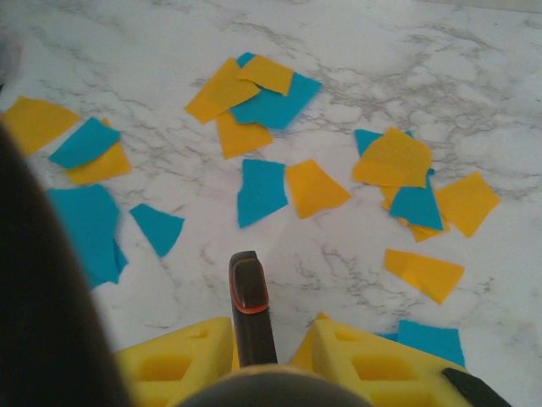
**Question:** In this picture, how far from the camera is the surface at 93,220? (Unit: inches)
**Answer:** 11.1

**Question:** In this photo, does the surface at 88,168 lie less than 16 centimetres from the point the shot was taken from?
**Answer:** no

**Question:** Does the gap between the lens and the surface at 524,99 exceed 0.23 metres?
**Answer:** yes

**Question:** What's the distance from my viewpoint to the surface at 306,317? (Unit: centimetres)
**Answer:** 26.3

